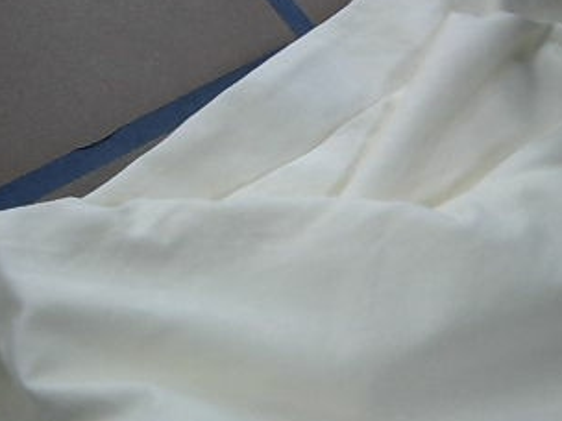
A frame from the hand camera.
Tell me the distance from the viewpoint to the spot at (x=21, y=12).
Roughly 32.3 cm from the viewpoint.
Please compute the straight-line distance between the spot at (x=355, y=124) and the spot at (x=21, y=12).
I get 13.2 cm.
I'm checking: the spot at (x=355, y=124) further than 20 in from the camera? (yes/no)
No
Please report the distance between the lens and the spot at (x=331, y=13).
Roughly 35.2 cm from the viewpoint.
